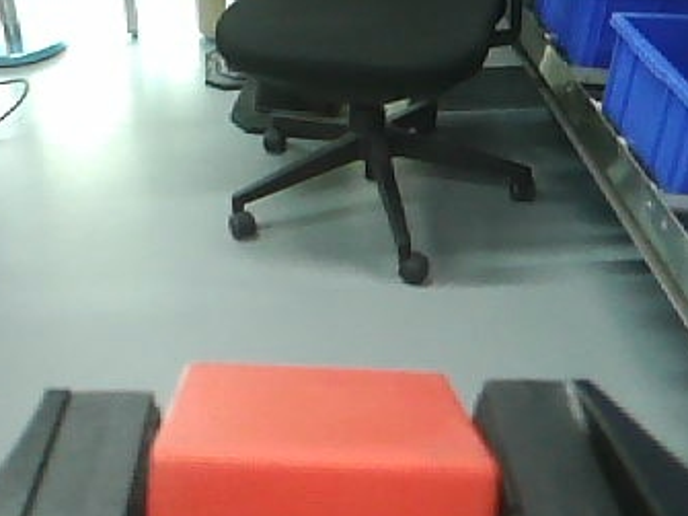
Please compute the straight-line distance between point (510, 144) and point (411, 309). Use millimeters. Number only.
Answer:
700
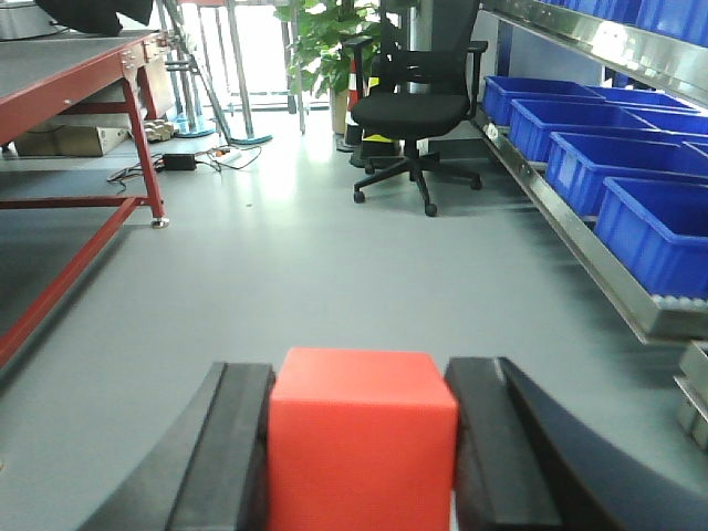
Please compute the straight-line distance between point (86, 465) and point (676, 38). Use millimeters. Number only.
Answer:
1653
